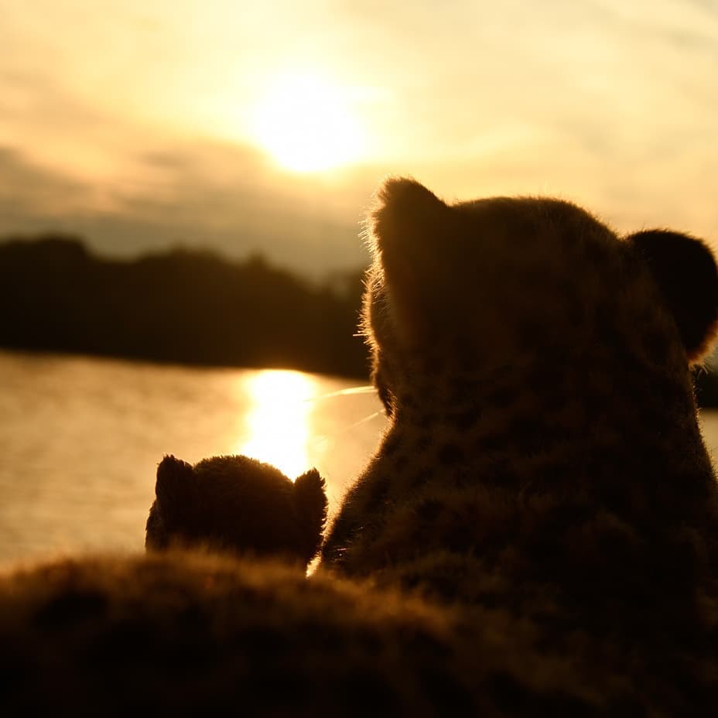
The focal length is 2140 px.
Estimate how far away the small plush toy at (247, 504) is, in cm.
115.0
